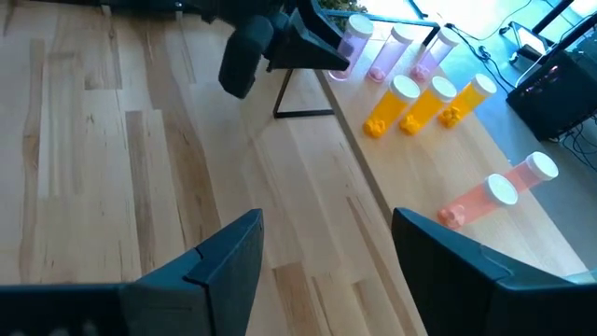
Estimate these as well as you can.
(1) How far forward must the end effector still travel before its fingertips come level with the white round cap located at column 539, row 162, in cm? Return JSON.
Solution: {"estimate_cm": 15.5}
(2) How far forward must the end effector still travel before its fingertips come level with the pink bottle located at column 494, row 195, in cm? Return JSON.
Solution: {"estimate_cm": 11.7}
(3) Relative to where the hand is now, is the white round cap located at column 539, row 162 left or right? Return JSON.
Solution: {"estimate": "right"}
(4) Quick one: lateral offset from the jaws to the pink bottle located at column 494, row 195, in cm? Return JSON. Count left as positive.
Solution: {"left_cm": -13.7}
